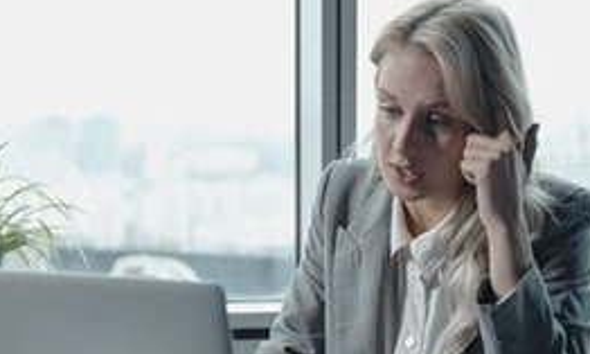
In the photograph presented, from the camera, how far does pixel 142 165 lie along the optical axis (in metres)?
3.62

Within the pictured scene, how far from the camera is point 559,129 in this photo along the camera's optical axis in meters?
3.73

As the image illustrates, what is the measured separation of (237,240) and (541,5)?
0.85m

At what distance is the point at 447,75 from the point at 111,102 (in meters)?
1.42

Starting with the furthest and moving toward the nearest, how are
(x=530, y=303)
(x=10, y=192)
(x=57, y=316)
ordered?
(x=10, y=192) > (x=530, y=303) > (x=57, y=316)

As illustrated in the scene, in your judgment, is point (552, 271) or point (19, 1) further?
point (19, 1)

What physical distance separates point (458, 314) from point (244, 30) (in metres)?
1.53

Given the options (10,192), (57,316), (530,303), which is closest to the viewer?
(57,316)

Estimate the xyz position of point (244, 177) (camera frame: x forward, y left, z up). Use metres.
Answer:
(3.67, 0.11, 0.00)

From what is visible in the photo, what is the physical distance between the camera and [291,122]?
369cm

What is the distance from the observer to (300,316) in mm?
2474

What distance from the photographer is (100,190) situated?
359 centimetres

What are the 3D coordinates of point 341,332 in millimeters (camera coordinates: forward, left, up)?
(2388, -66, -223)

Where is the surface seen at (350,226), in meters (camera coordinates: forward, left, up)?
(2.46, -0.08, -0.07)

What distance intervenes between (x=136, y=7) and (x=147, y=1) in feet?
0.10

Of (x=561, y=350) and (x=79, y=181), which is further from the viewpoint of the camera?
(x=79, y=181)

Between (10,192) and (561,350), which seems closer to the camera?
(561,350)

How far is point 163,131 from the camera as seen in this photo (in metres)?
3.63

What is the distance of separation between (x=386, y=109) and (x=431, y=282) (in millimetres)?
252

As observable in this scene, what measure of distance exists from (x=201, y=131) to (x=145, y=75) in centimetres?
18

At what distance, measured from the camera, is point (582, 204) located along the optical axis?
238cm

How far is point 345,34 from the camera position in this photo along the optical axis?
3577 millimetres

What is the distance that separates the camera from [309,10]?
364cm
